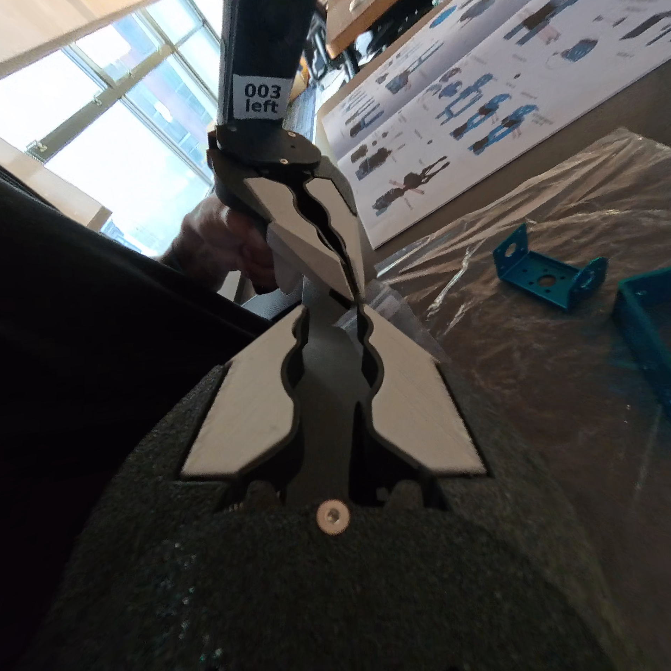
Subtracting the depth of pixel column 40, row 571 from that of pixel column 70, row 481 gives 2.5 centimeters.
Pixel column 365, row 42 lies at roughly 111.6 centimeters from the camera.
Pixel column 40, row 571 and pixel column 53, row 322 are 13.4 centimeters apart.
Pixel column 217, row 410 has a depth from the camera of 7.8 centimeters.
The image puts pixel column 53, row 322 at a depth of 18.0 centimeters.
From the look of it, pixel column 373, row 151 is 34.1 centimeters from the camera.
